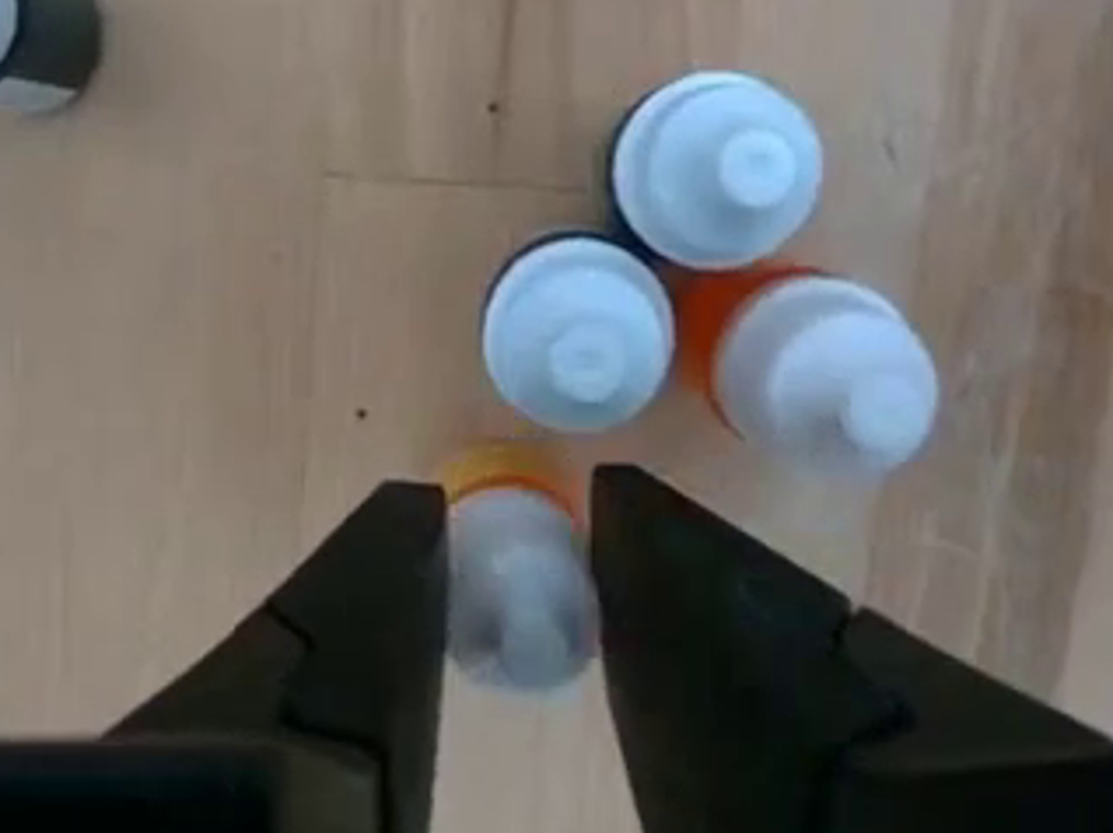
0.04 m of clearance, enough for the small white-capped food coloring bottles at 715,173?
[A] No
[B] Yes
B

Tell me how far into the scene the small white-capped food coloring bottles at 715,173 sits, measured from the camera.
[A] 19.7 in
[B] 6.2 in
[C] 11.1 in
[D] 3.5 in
D

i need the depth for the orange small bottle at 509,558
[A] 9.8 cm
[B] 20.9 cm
A

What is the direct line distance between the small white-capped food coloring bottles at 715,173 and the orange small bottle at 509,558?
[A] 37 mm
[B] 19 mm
A

